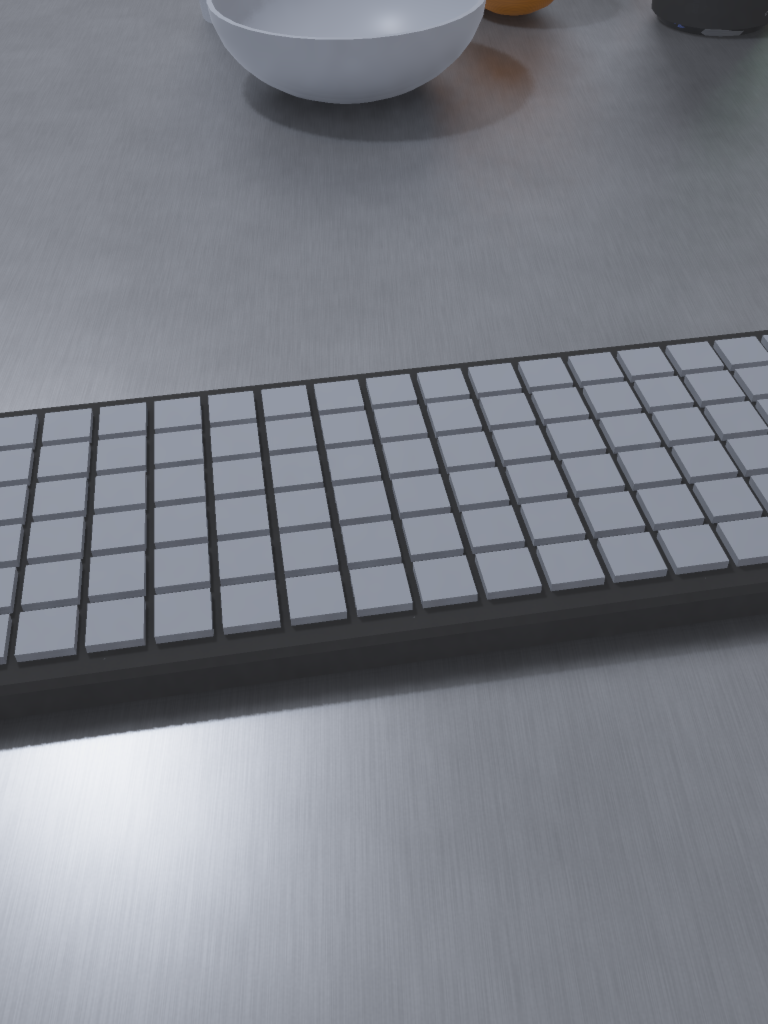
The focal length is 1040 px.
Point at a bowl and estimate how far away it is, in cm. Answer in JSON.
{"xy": [346, 58], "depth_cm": 55.1}
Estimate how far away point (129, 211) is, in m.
0.52
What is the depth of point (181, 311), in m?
0.45
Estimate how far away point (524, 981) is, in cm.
23.6
